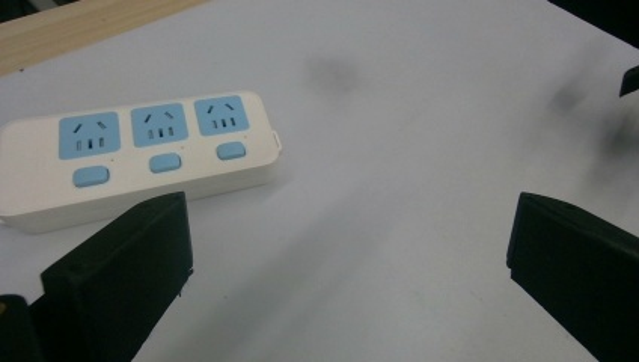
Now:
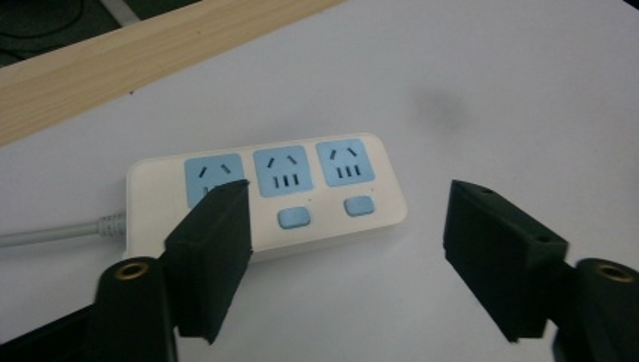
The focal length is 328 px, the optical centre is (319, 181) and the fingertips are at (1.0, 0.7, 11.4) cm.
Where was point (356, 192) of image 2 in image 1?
[229, 139]
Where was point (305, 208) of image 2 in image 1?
[177, 154]
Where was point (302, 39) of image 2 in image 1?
[201, 20]
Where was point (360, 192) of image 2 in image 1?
[234, 139]
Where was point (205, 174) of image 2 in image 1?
[80, 130]
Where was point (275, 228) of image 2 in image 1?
[145, 172]
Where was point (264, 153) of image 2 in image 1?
[142, 110]
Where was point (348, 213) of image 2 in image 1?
[220, 157]
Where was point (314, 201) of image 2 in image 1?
[186, 148]
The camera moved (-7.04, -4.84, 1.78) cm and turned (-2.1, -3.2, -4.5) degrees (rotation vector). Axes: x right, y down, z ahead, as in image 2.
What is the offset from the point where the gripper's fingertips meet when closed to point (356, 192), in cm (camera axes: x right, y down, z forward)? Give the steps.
Match in image 1: (229, 139)
Lens distortion: small
Corrected for the turn = (229, 139) rotated by (2.1, 3.2, 4.5) degrees = (252, 121)
Disparity in x = 252 - 356 = -104 px
Pixels from centre = 252 - 319 = -67 px
Depth = (focal length × move right - pixels from centre × move ahead) / disparity = (328 × (-7.04) - (-67) × 1.78) / (-104) = (-2309.12 - (-119.26)) / (-104) = -2189.86 / (-104) = 21.1 cm
Right of the camera = (x - centre x) × depth / focal length = (356 - 319) × 21.1 / 328 = 2.4 cm
Down from the camera = (y - centre y) × depth / focal length = (192 - 181) × 21.1 / 328 = 0.7 cm
Offset = (right, down, depth) - fingertips = (2.4, 0.7, 21.1) - (1.0, 0.7, 11.4) = (1.4, 0.0, 9.7) cm
If I closed now, would that point be between the fingertips? no
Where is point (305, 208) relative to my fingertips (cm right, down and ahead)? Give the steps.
Match in image 1: (177, 154)
Lens distortion: small
Corrected for the turn = (177, 154) rotated by (2.1, 3.2, 4.5) degrees = (201, 132)
Disparity in x = 201 - 305 = -104 px
Pixels from centre = 201 - 319 = -118 px
Depth = (focal length × move right - pixels from centre × move ahead) / disparity = (328 × (-7.04) - (-118) × 1.78) / (-104) = (-2309.12 - (-210.04)) / (-104) = -2099.08 / (-104) = 20.2 cm
Right of the camera = (x - centre x) × depth / focal length = (305 - 319) × 20.2 / 328 = -0.9 cm
Down from the camera = (y - centre y) × depth / focal length = (208 - 181) × 20.2 / 328 = 1.7 cm
Offset = (right, down, depth) - fingertips = (-0.9, 1.7, 20.2) - (1.0, 0.7, 11.4) = (-1.9, 1.0, 8.8) cm
If I closed now, would that point be between the fingertips? no
